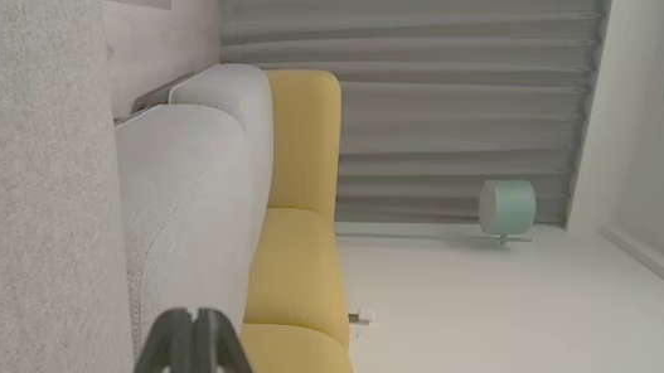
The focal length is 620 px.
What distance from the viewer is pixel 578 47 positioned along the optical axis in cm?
378.1

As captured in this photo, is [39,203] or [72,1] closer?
[39,203]

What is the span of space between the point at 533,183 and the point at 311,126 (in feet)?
5.431

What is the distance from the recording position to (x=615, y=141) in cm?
384.8

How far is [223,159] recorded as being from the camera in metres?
1.193

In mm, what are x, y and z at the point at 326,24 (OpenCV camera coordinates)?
(-46, -889, 3659)

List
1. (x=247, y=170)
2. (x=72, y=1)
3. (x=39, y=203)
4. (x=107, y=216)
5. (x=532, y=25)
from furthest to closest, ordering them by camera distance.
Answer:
(x=532, y=25) → (x=247, y=170) → (x=107, y=216) → (x=72, y=1) → (x=39, y=203)

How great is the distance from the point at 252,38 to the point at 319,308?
2.179 meters

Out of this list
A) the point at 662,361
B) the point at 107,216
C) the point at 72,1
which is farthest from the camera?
the point at 662,361

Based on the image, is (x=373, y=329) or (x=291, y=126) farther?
(x=291, y=126)

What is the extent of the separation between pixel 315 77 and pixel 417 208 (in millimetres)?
1325

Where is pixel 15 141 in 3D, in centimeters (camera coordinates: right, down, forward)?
(-11.5, -1.8, 21.2)

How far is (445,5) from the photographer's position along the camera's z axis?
367.8cm

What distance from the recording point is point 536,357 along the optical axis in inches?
92.55

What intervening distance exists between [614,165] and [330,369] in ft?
9.285

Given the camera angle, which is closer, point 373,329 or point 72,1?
point 72,1

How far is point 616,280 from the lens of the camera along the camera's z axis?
317.3 cm

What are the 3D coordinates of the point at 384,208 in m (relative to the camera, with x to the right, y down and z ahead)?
(0.307, 0.142, 3.914)

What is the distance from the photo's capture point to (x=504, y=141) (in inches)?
152.24

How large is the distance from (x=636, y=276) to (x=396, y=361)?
1.591m

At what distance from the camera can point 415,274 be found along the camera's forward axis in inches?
122.59

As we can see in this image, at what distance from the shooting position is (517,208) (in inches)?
134.63

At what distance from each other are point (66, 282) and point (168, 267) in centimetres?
42.1
